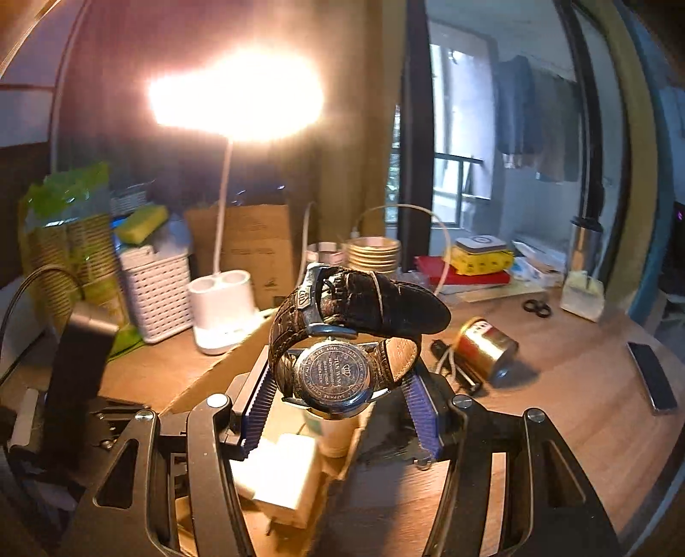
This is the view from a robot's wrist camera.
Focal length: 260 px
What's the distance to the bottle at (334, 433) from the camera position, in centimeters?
16.1 cm
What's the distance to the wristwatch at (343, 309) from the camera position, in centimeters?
9.3 cm
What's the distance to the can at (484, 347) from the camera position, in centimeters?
24.6 cm
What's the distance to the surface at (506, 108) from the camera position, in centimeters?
115.0 cm
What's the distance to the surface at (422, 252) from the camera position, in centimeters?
64.2 cm
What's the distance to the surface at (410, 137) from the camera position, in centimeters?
53.1 cm
